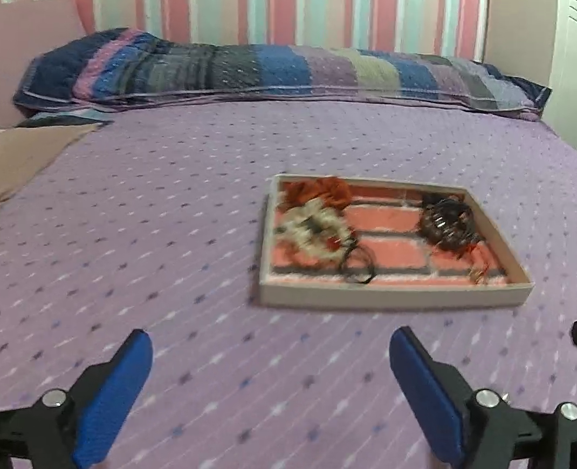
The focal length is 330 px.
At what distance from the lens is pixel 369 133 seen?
0.777 metres

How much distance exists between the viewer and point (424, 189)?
51.2 centimetres

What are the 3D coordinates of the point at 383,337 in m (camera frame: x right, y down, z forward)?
(0.094, 0.101, 0.307)

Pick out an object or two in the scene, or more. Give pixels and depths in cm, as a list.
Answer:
- striped pillow [268, 69]: 100.1 cm
- shallow white tray [392, 300]: 32.6 cm
- bed [214, 207]: 49.3 cm

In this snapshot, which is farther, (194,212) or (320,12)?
(320,12)

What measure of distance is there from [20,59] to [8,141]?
0.544 metres

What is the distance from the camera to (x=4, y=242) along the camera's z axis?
1.294 feet

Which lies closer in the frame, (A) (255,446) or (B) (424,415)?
(B) (424,415)

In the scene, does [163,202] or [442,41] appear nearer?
[163,202]

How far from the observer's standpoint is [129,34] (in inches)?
48.01

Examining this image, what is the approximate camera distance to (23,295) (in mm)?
313

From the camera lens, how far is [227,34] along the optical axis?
4.677ft

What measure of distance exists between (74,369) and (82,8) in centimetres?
186.4

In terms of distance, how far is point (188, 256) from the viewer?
1.295ft

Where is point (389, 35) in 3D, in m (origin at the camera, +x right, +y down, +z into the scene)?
(0.543, -1.039, 1.468)

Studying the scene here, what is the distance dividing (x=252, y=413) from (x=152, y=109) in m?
0.976

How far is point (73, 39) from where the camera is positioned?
117.1 cm

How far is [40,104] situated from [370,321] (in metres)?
1.267
